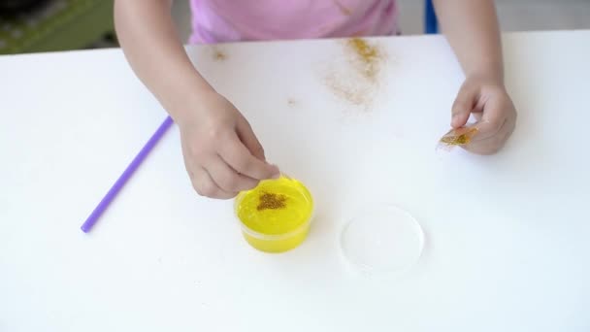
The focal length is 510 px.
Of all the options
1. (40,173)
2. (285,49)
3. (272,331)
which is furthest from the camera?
(285,49)

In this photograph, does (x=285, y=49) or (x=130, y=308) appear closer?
(x=130, y=308)

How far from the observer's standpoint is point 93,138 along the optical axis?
2.13ft

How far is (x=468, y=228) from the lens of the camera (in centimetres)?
57

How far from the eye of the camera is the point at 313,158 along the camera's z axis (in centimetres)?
63

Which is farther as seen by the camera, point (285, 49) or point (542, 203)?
point (285, 49)

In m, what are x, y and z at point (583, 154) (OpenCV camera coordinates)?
(0.35, -0.01, 0.63)

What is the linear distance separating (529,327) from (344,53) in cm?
42

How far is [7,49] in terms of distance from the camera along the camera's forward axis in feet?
4.17

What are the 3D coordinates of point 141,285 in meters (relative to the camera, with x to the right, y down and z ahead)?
(-0.16, 0.12, 0.53)

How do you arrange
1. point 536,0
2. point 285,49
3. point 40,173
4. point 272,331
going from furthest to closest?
point 536,0 → point 285,49 → point 40,173 → point 272,331

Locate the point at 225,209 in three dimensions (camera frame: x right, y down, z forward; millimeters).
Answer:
(-79, 49, 586)

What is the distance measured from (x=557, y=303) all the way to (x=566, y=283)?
0.03 metres

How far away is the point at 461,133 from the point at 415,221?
12 cm

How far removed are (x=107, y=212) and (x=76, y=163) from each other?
9 cm

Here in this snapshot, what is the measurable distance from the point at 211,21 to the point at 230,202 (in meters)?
0.38

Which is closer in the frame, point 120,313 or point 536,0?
point 120,313

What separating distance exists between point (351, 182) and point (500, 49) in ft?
0.96

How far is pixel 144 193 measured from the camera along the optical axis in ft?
1.96

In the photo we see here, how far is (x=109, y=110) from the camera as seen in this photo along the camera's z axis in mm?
679

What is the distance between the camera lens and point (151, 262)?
0.55m

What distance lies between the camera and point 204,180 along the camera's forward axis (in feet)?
1.77

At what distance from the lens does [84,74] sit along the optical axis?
714 mm
